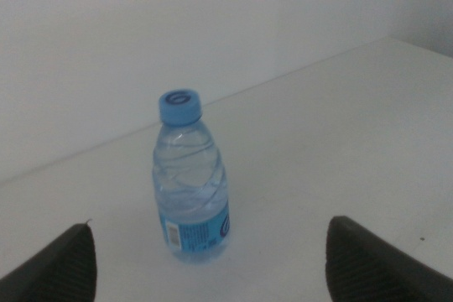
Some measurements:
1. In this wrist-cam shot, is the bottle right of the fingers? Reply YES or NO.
NO.
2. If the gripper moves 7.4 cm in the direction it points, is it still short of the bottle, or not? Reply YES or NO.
YES.
